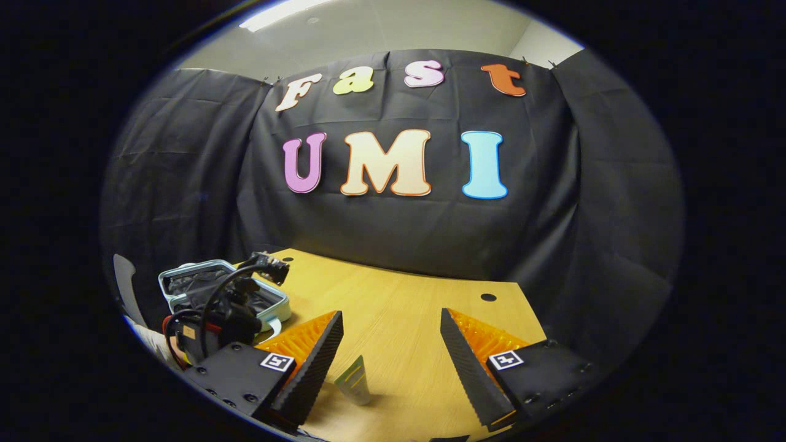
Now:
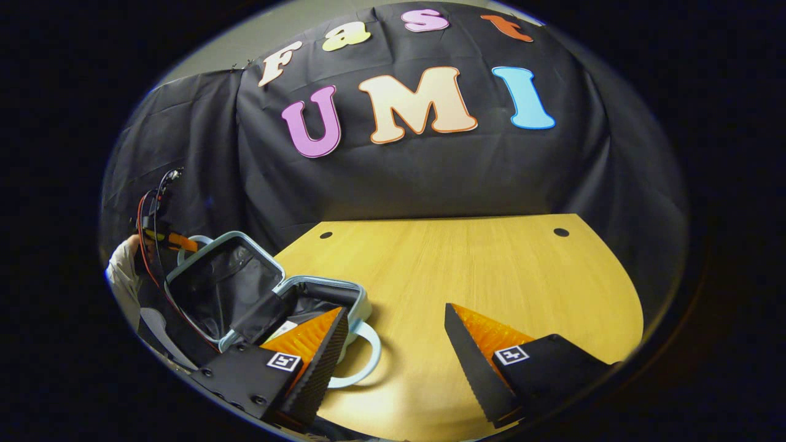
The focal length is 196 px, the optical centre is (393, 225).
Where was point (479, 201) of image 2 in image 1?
[418, 259]
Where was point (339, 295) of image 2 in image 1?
[266, 300]
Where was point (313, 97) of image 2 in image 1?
[308, 139]
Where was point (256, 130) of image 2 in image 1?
[261, 151]
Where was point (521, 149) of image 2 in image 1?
[469, 216]
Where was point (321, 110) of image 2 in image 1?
[311, 153]
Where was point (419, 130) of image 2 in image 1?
[379, 189]
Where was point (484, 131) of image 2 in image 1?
[434, 197]
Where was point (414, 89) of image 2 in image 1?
[386, 150]
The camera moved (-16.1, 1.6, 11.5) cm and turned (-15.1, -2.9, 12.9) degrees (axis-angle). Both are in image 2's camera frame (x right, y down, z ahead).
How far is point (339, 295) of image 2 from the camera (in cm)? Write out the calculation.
Same point in image 1: (266, 300)
Lens distortion: too large to triangulate
Depth by eye ~ 36.6 cm
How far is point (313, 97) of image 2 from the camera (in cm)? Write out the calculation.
Same point in image 1: (308, 139)
Lens distortion: too large to triangulate
Depth by eye ~ 57.3 cm
